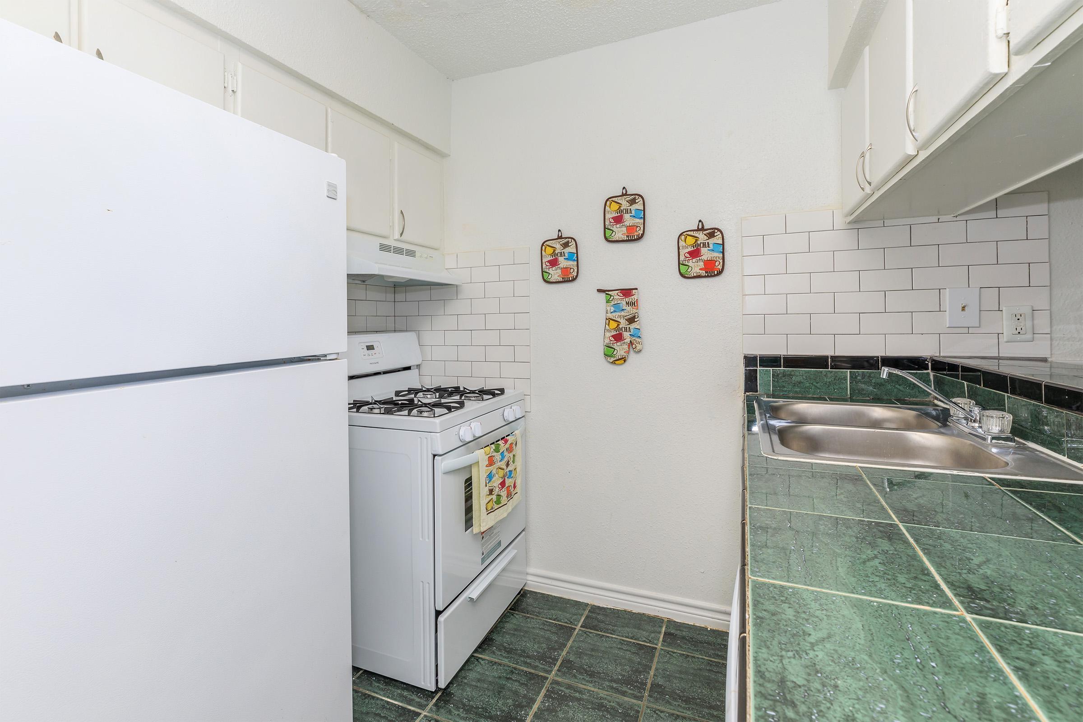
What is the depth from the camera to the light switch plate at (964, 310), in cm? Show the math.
Opposite edges: (962, 288), (962, 327)
Actual size across the line of sight ≈ 14.0 cm
Size in pixels = 327 − 288 = 39 px
Focal length ≈ 490 px
Depth = focal length × actual size ÷ size in pixels = 490 × 14.0 ÷ 39 = 175.9 cm
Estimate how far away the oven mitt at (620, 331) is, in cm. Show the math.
Opposite edges: (616, 288), (623, 363)
Actual size across the line of sight ≈ 33.6 cm
Size in pixels = √((623 − 616)² + (363 − 288)²) = 75 px
Depth = focal length × actual size ÷ size in pixels = 490 × 33.6 ÷ 75 = 219.5 cm
